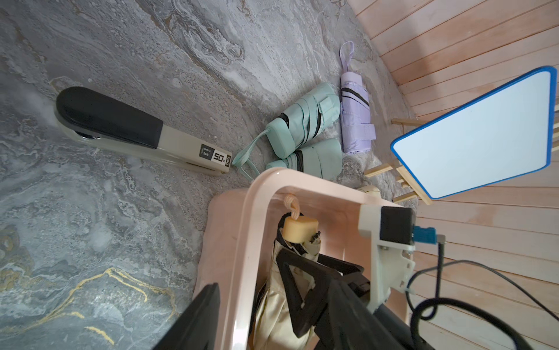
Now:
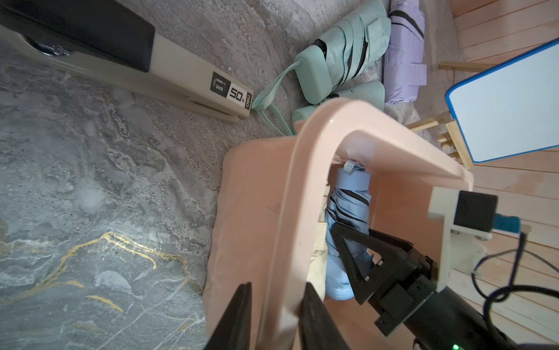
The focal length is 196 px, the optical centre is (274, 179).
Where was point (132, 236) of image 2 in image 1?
[130, 272]
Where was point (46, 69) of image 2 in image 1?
[84, 147]
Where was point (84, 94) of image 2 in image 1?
[107, 162]
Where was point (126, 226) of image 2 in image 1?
[126, 263]
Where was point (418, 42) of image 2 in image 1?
[364, 108]
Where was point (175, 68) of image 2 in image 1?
[175, 144]
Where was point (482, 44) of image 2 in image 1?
[425, 103]
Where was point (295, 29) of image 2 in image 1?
[266, 106]
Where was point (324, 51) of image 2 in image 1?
[287, 121]
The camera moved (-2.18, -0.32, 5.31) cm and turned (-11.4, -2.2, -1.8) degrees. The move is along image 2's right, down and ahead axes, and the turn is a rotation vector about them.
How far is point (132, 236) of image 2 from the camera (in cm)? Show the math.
In image 1: (130, 272)
Lens distortion: small, but non-square pixels can throw off triangulation
Estimated depth ≈ 16.7 cm
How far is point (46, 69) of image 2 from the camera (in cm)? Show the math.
In image 1: (84, 147)
Lens distortion: small, but non-square pixels can throw off triangulation
Estimated depth ≈ 12.5 cm
